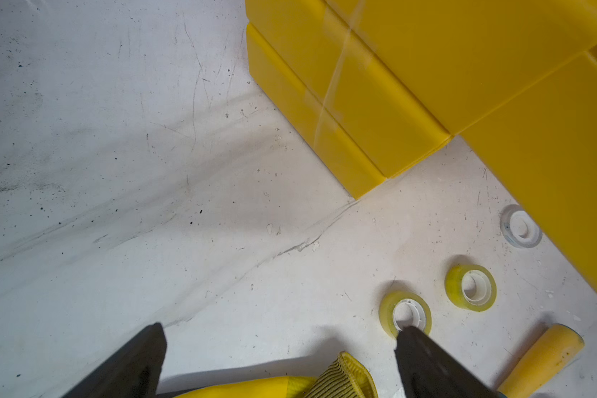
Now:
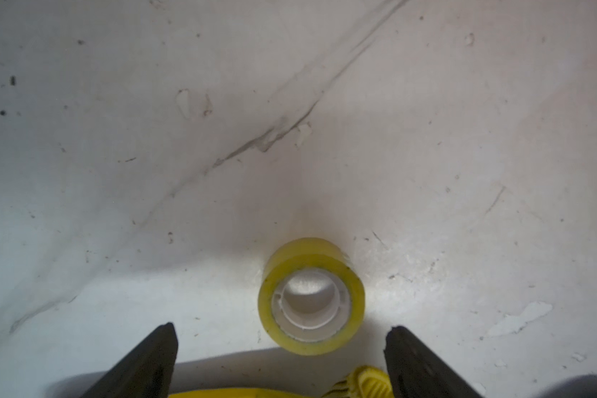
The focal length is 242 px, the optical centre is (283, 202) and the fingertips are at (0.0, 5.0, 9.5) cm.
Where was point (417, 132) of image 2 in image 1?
[359, 250]
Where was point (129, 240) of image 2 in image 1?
[231, 286]
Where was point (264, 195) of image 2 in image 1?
[298, 270]
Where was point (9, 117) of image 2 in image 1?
[193, 225]
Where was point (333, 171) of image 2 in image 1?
[327, 262]
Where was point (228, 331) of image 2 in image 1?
[272, 345]
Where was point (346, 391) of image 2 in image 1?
[337, 367]
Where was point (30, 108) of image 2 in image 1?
[204, 222]
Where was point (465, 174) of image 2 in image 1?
[379, 269]
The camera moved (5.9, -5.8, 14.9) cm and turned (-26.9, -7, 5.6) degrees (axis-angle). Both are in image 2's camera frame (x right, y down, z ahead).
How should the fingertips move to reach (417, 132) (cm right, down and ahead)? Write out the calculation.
Same point in image 1: (359, 250)
Lens distortion: small
Without the rotation = (359, 250) rotated by (26.9, 7, -5.6) degrees = (395, 124)
Shift in x = 395 − 417 = -22 px
Pixels from centre = 395 − 283 = 112 px
Depth = (focal length × move right − pixels from centre × move ahead) / shift = (242 × 5.9 − 112 × 14.9) / (-22) = (1427.8 − 1668.8) / (-22) = -241 / (-22) = 11.0 cm
Right of the camera ≈ 6.1 cm
Down from the camera ≈ -3.0 cm
From the fingertips = (right, down, depth) − fingertips = (6.1, -3.0, 11.0) − (0.0, 5.0, 9.5) = (6.1, -8.0, 1.5) cm
Between the fingers? no
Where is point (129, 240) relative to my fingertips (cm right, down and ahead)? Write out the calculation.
Same point in image 1: (231, 286)
Lens distortion: small
Without the rotation = (231, 286) rotated by (26.9, 7, -5.6) degrees = (266, 172)
Shift in x = 266 − 129 = 137 px
Pixels from centre = 266 − 283 = -17 px
Depth = (focal length × move right − pixels from centre × move ahead) / shift = (242 × 5.9 − (-17) × 14.9) / 137 = (1427.8 − (-253.3)) / 137 = 1681.1 / 137 = 12.3 cm
Right of the camera = (x − centre x) × depth / focal length = (129 − 283) × 12.3 / 242 = -7.8 cm
Down from the camera = (y − centre y) × depth / focal length = (240 − 202) × 12.3 / 242 = 1.9 cm
From the fingertips = (right, down, depth) − fingertips = (-7.8, 1.9, 12.3) − (0.0, 5.0, 9.5) = (-7.8, -3.1, 2.8) cm
Between the fingers? no
